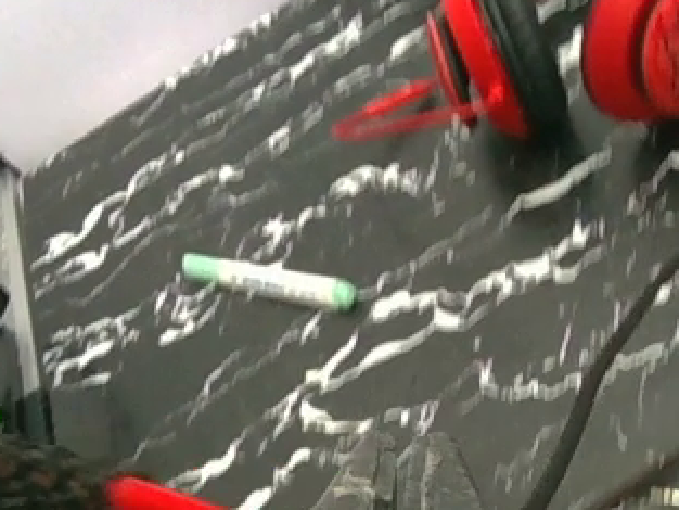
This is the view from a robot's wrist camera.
distance between point column 209, row 185 and point column 608, row 367 (inches): 12.5
distance point column 198, row 350 to point column 122, row 383 (inches): 1.8
point column 29, row 406 to point column 189, row 374 straight line (inches): 4.4
point column 608, row 367 camera depth (inches): 14.4
depth at point column 239, row 504 (inches): 16.2
point column 209, row 185 depth from viewpoint (inches): 23.9
lens-to-point column 29, row 406 distance (inches): 21.3
